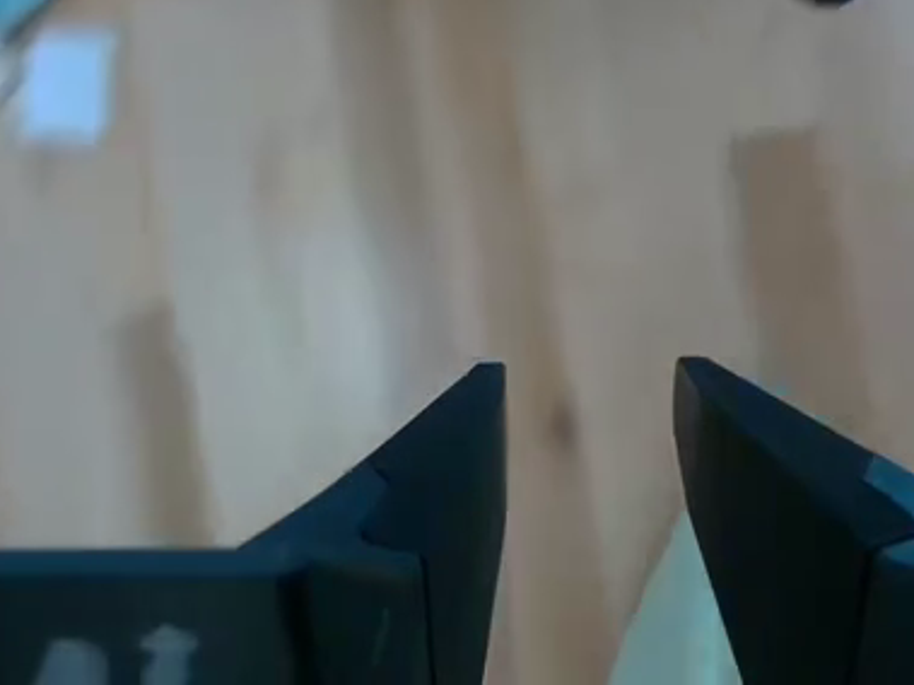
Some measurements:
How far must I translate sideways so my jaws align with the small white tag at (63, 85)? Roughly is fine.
From here, 22 cm left.
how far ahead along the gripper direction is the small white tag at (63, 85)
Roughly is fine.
About 27 cm.
